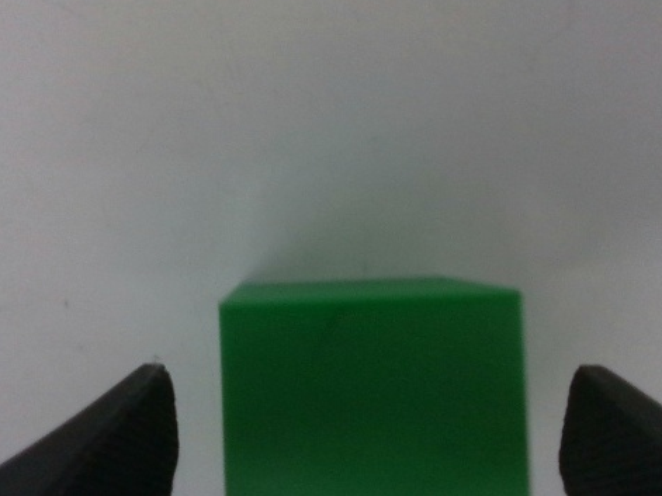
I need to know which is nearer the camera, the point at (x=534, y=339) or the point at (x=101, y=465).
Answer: The point at (x=101, y=465).
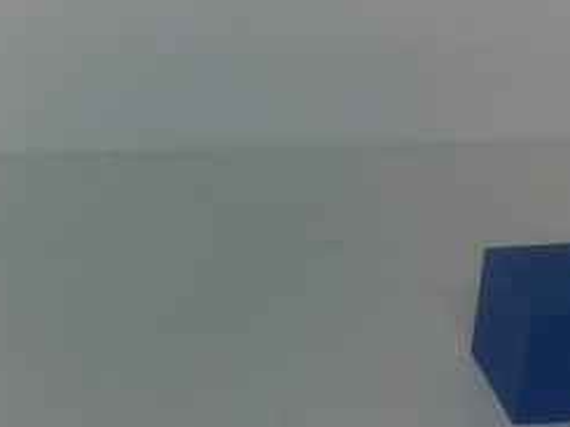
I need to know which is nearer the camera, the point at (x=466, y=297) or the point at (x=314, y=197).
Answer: The point at (x=466, y=297).
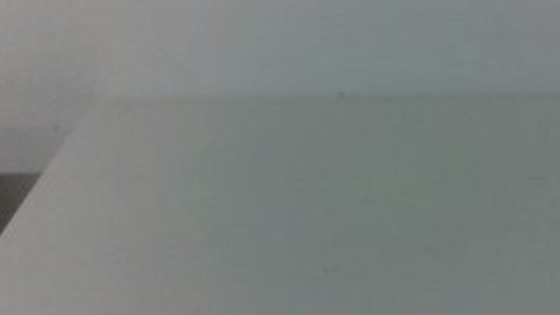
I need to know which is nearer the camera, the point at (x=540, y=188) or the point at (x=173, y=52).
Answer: The point at (x=540, y=188).
